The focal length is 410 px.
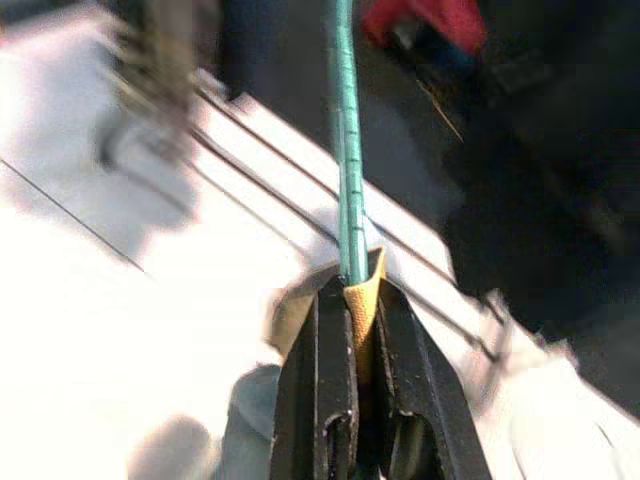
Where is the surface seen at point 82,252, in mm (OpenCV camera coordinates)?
(-480, 44, 820)

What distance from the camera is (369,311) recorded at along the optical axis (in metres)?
0.08

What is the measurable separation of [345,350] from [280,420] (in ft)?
0.05

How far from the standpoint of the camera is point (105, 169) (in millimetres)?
916

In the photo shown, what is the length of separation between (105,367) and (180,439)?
0.19 metres

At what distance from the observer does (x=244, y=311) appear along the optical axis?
2.833 ft

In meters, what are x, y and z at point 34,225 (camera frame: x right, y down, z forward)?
(-0.571, -0.010, 0.811)

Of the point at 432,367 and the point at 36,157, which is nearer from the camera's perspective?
the point at 432,367

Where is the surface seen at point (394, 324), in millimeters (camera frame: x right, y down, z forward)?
(15, 18, 78)

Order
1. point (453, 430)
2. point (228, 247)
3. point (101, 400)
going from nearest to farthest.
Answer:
point (453, 430)
point (101, 400)
point (228, 247)

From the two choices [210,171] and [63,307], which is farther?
[210,171]

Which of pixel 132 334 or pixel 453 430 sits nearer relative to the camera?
pixel 453 430

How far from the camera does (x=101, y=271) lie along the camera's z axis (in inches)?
32.10

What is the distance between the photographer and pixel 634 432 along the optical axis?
39.91 inches

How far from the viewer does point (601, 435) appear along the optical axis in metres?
0.98

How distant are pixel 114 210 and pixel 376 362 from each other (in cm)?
92.9

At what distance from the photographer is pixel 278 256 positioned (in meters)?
0.95

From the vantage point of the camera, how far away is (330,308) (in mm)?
79

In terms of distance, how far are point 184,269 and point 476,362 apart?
2.306ft

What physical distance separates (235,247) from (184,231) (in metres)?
0.12

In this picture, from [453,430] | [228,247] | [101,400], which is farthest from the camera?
[228,247]

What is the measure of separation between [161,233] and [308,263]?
33.7 centimetres

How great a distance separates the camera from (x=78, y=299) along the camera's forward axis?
2.547 feet
